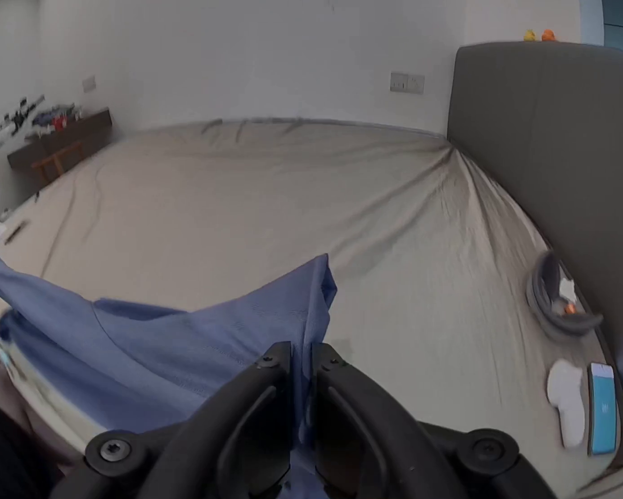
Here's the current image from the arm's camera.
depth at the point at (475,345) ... 0.300 m
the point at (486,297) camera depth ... 0.359 m
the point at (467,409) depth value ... 0.234 m
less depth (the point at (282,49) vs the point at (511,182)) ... the point at (511,182)
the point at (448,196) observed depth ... 0.620 m
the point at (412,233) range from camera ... 0.493 m
